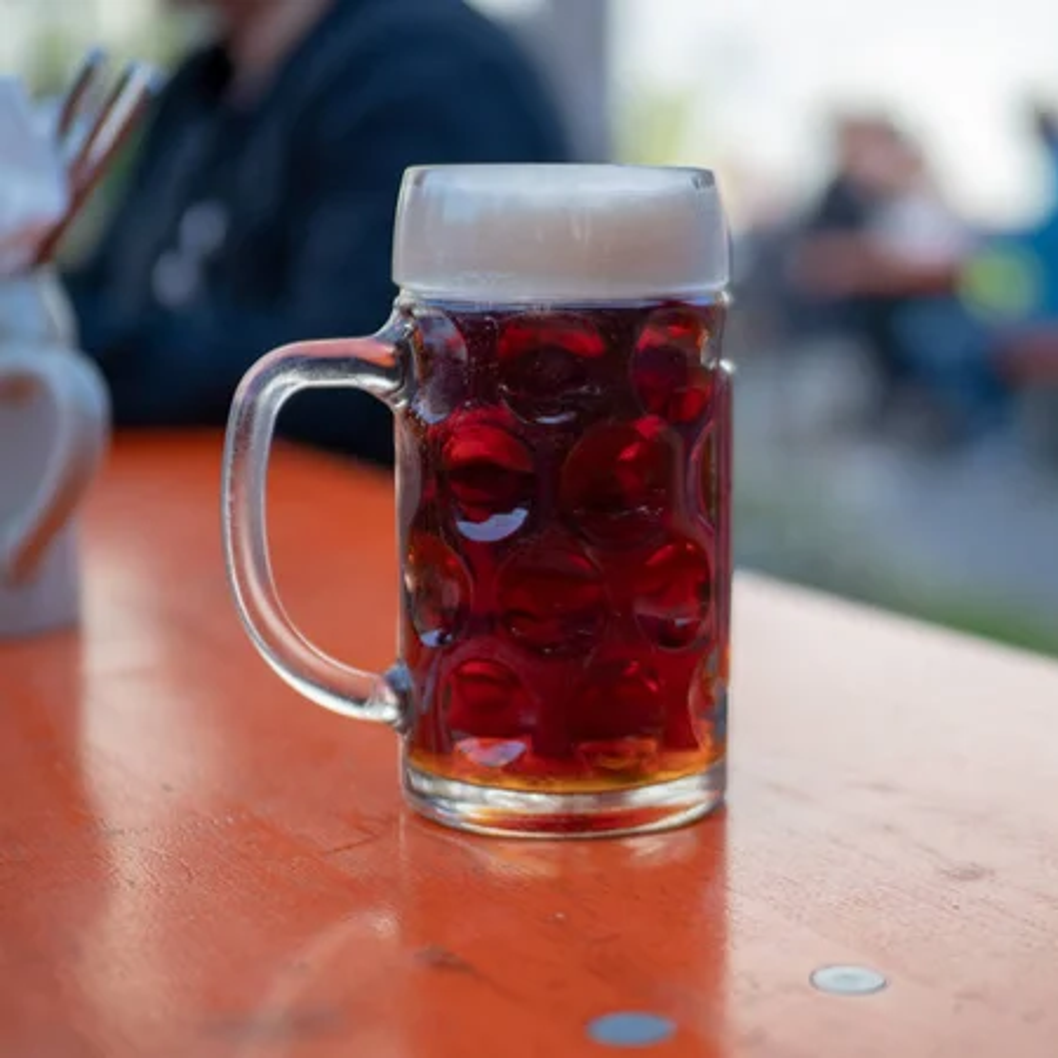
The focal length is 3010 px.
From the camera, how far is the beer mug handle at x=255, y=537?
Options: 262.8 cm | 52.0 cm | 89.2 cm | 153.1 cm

89.2 cm

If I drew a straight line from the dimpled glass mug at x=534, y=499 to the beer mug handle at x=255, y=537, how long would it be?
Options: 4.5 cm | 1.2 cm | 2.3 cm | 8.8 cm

8.8 cm

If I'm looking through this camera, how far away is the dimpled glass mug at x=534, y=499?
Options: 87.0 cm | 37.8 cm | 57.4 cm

87.0 cm

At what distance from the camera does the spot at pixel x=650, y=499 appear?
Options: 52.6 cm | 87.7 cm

87.7 cm

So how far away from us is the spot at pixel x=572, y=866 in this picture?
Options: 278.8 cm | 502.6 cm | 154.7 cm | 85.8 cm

85.8 cm

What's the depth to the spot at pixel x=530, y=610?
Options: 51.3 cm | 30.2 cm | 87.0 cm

87.0 cm

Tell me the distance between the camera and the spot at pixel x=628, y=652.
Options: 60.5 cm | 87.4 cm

87.4 cm

